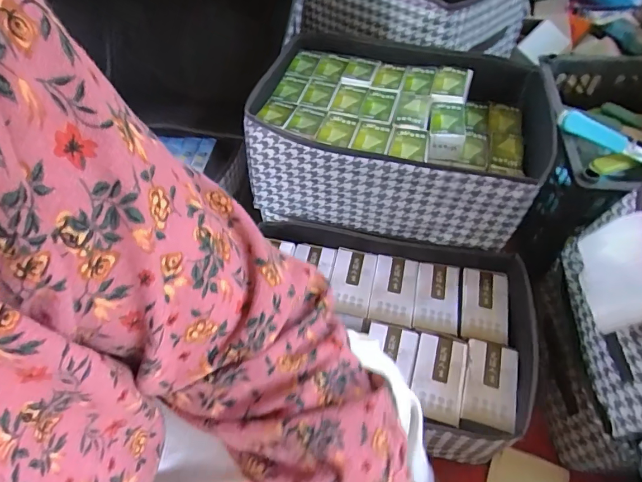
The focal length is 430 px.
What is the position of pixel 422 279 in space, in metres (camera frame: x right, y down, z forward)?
(0.164, 0.063, 0.693)

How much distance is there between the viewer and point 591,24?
1.035m

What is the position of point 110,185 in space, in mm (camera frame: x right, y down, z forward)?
(-70, -18, 142)

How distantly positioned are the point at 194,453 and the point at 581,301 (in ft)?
1.841

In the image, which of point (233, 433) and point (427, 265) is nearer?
point (233, 433)

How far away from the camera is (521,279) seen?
64.8 cm

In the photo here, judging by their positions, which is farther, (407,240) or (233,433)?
(407,240)

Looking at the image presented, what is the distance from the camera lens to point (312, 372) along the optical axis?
0.226 meters

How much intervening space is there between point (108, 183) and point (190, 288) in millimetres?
59

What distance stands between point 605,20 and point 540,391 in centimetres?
89.6

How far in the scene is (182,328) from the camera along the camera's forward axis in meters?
0.191

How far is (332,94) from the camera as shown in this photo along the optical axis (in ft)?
2.347

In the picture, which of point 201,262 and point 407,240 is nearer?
point 201,262

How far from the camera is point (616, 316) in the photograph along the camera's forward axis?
18.28 inches

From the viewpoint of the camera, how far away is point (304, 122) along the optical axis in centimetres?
66.6

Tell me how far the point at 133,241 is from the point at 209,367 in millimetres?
82

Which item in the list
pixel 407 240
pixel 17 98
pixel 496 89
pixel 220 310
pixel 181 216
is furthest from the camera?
pixel 496 89

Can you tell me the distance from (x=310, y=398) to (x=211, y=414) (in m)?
0.055

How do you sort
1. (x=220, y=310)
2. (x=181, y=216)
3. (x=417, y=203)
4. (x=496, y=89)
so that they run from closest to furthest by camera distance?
(x=181, y=216)
(x=220, y=310)
(x=417, y=203)
(x=496, y=89)

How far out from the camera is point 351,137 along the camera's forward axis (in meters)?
0.650

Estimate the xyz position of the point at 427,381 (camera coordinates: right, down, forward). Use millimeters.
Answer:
(149, 196, 596)

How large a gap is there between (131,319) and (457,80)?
2.248 feet

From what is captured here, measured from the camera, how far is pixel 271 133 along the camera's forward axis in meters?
0.599
